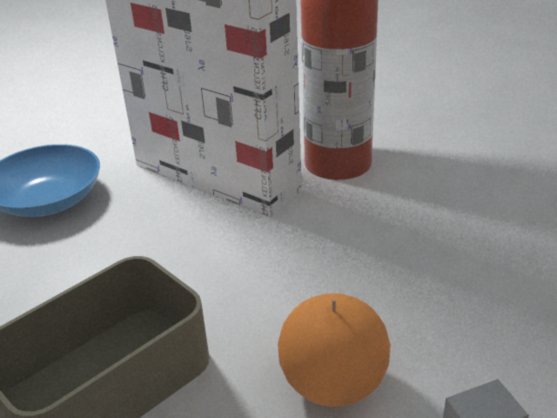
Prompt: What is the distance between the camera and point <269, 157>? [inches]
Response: 26.3 inches

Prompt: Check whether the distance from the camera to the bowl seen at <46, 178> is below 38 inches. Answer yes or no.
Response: Yes

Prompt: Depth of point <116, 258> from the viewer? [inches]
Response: 26.1 inches

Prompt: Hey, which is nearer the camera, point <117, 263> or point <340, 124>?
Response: Point <117, 263>

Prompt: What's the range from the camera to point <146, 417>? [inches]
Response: 20.0 inches

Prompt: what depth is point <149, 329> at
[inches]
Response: 22.8 inches

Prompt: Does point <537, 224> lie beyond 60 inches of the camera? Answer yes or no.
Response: No

